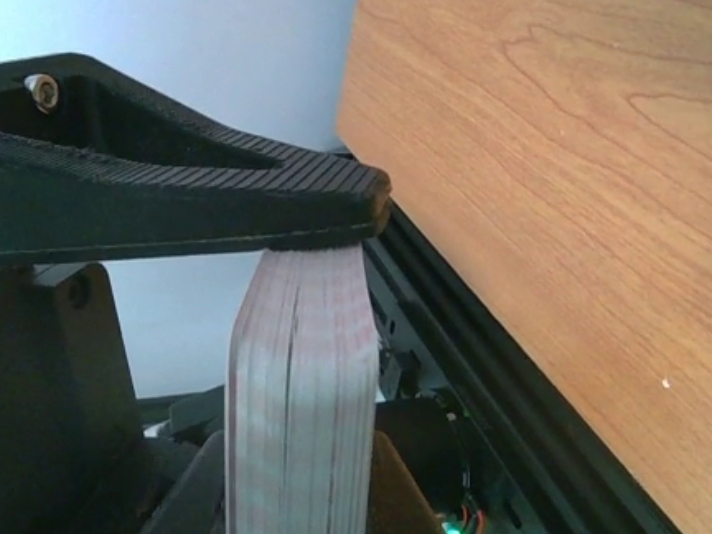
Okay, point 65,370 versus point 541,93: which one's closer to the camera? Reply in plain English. Point 65,370, it seems.
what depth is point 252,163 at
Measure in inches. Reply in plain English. Depth: 3.7 in.
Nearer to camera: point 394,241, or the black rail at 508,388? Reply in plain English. Looks like the black rail at 508,388.
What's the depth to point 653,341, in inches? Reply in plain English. It's roughly 9.4 in from the lens.
